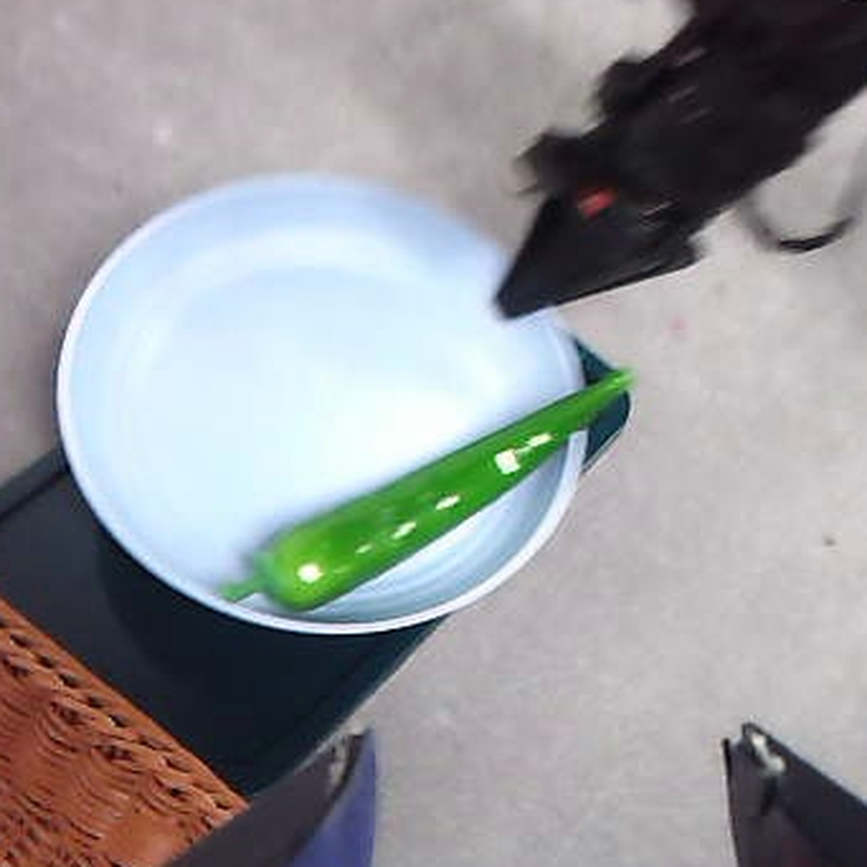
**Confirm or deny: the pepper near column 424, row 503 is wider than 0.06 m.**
no

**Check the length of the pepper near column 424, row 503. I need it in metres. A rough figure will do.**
0.17 m

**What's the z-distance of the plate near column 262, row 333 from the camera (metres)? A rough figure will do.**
0.52 m

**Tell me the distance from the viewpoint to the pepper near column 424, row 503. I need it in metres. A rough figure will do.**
0.47 m

